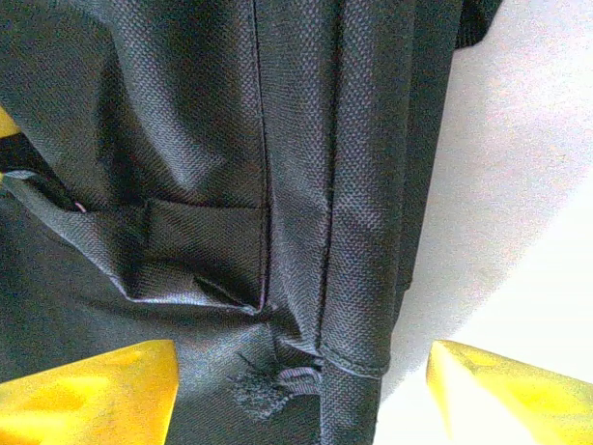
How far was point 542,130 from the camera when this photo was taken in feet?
0.431

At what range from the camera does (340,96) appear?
8.6 centimetres

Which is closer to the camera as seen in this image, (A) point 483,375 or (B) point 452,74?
(A) point 483,375

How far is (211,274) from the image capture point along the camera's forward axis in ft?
0.516

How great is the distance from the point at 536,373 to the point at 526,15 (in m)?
0.119

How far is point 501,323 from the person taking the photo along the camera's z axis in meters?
0.148

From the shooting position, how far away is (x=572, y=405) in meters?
0.065

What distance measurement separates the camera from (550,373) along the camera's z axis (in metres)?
0.073

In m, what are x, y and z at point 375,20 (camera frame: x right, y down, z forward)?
(0.016, -0.042, 0.078)

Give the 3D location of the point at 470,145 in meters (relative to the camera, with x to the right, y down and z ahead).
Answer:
(0.067, -0.030, 0.144)

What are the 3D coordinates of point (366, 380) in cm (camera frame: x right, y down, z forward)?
(1.9, 4.4, 10.5)

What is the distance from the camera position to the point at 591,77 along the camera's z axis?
0.122 metres

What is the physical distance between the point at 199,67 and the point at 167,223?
2.57 inches

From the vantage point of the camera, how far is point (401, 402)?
0.176 meters

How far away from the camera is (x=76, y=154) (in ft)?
0.486

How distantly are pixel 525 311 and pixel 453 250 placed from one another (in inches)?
1.35

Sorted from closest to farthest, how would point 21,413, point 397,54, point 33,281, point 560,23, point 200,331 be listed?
point 21,413, point 397,54, point 560,23, point 200,331, point 33,281

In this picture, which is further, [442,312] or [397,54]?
[442,312]

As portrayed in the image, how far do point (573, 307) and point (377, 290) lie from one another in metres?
0.089

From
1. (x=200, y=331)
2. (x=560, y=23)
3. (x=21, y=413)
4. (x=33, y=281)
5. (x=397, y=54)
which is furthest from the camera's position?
(x=33, y=281)

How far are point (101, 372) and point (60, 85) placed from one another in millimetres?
119

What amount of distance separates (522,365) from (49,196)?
0.564 feet

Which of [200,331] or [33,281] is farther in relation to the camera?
[33,281]
